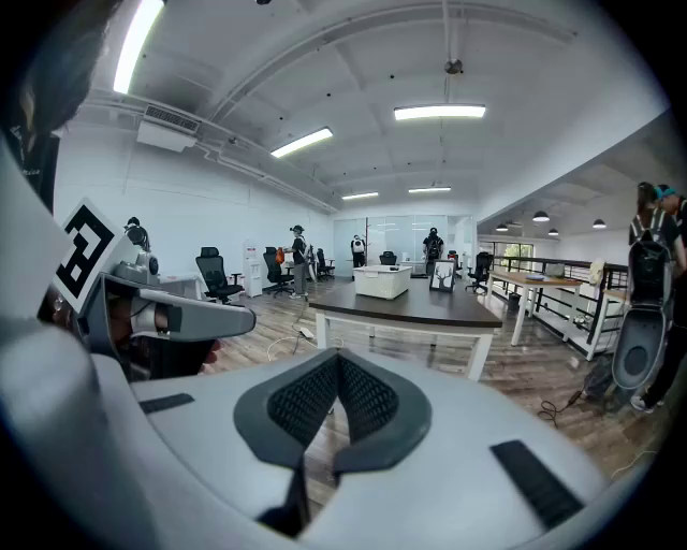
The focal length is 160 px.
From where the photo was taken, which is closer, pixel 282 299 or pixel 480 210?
pixel 282 299

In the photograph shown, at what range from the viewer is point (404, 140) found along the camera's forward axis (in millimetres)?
3177

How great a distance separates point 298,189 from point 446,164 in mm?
4452

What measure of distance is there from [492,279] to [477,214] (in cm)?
372.5

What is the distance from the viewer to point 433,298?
79.8 cm

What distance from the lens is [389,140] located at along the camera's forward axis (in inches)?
128.49

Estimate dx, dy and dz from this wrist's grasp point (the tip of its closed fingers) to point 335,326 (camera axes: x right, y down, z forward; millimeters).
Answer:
(-70, 726, 2075)

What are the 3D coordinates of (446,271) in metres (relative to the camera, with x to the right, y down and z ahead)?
(0.673, 0.008, 0.934)

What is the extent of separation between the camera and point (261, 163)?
3358 mm

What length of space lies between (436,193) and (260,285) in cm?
607.5

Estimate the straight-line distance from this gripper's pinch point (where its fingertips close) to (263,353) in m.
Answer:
1.740

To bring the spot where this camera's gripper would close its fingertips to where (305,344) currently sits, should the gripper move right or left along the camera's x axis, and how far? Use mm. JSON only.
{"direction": "left", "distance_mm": 389}

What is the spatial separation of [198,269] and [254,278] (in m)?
1.255

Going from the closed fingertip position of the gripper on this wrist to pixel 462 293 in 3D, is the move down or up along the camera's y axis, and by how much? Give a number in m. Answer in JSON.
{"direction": "down", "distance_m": 0.091}

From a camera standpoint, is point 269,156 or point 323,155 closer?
point 269,156

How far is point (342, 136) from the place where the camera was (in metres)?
3.225

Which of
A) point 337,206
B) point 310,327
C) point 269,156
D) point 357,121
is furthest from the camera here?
point 337,206

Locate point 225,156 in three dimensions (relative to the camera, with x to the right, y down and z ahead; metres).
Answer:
(-2.200, -2.176, 2.339)

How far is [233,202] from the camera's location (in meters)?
3.160

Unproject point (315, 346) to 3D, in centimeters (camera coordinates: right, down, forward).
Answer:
(-28.0, 82.8, 164.8)

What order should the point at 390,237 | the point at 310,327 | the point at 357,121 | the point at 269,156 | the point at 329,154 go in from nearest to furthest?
the point at 310,327 → the point at 357,121 → the point at 269,156 → the point at 329,154 → the point at 390,237

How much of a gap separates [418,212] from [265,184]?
4880 millimetres

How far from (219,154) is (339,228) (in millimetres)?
4806

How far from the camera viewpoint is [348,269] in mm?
6344

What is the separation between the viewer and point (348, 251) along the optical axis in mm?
6324

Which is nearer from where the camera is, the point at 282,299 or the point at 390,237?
the point at 282,299

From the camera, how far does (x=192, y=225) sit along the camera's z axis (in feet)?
7.989
